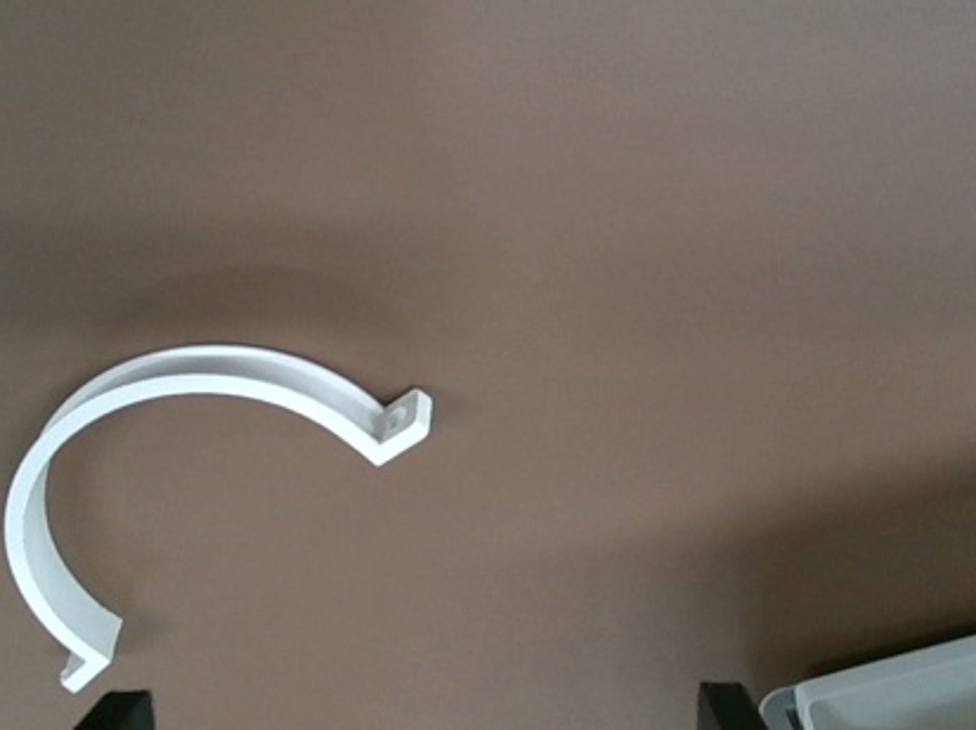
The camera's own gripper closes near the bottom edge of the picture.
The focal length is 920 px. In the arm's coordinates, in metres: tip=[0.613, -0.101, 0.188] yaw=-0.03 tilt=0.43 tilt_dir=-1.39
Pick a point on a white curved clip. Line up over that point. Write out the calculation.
White curved clip: at (72, 424)
Going straight down, the gripper lands at: (407, 271)
Error right in the picture ≈ -0.124 m
Error up in the picture ≈ -0.045 m
Picture right, in the arm's axes = (cos(yaw), sin(yaw)) = (cos(-0.03), sin(-0.03)) = (1.000, -0.030)
Picture up, in the arm's axes = (-sin(yaw), cos(yaw)) = (0.030, 1.000)
Move = error right × picture right + error up × picture up = -0.124 × (1.000, -0.030) + (-0.045) × (0.030, 1.000) = (-0.125, -0.041) m
Goal = tip + move = (0.613, -0.101) + (-0.125, -0.041) = (0.488, -0.142) m
Distance to move = √((-0.125)² + (-0.041)²) = 0.132 m
Lined up to begin with (within 0.02 m)? 0.132 ≥ 0.02, so no
